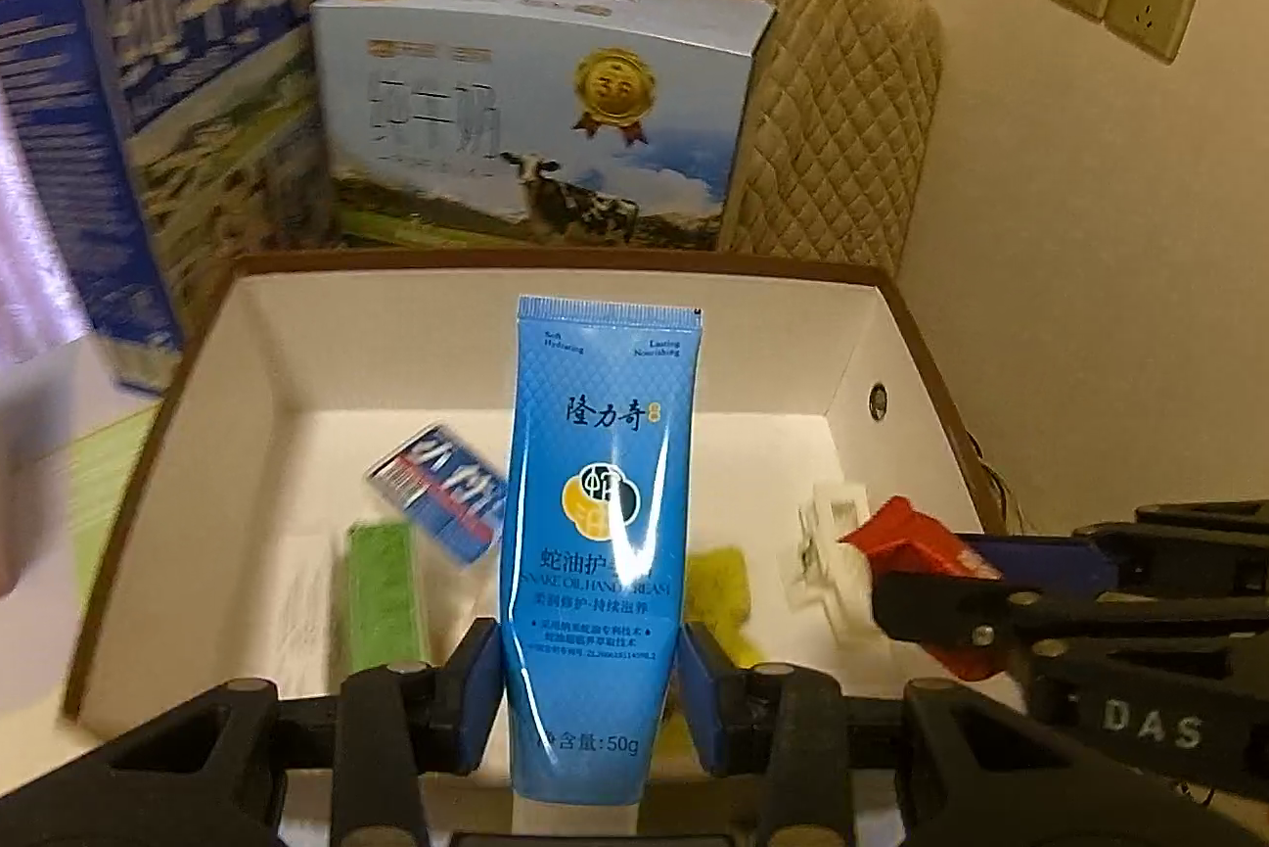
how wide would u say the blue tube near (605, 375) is 4.0 centimeters
